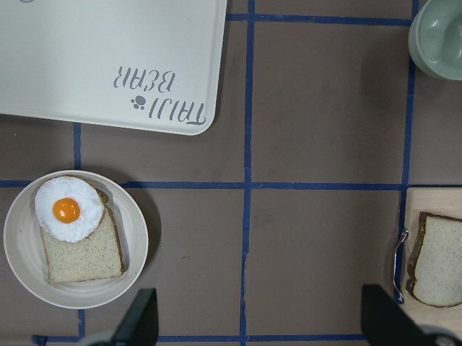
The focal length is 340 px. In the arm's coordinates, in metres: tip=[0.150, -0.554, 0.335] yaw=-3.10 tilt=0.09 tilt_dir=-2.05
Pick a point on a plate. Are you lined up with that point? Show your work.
Plate: pixel (24, 250)
Spot straight below the gripper: (231, 203)
Offset right in the image: about -0.300 m
Offset up in the image: about -0.059 m
Image right, in the arm's axes = (cos(yaw), sin(yaw)) = (cos(-3.10), sin(-3.10)) = (-0.999, -0.042)
Image up, in the arm's axes = (-sin(yaw), cos(yaw)) = (0.042, -0.999)
Move = offset right * image right + offset up * image up = -0.300 * (-0.999, -0.042) + (-0.059) * (0.042, -0.999) = (0.297, 0.072) m
Target = tip + move = (0.150, -0.554) + (0.297, 0.072) = (0.447, -0.482) m
Length of the move = sqrt(0.297^2 + 0.072^2) = 0.306 m
Lined up (within 0.02 m)? 0.306 >= 0.02, so no
